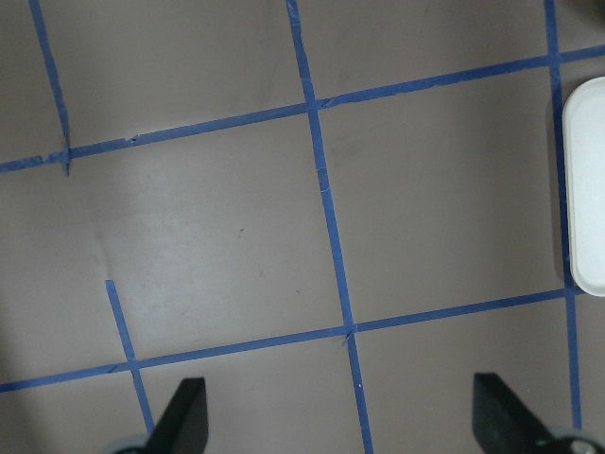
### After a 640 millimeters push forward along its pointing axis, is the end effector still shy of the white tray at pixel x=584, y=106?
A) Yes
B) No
B)

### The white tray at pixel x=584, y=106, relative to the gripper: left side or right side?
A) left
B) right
B)

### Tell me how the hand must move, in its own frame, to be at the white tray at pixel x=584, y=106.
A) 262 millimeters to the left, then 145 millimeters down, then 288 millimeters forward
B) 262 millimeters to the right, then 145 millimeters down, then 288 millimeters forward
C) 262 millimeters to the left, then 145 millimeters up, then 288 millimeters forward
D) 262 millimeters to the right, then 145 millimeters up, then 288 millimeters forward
D)

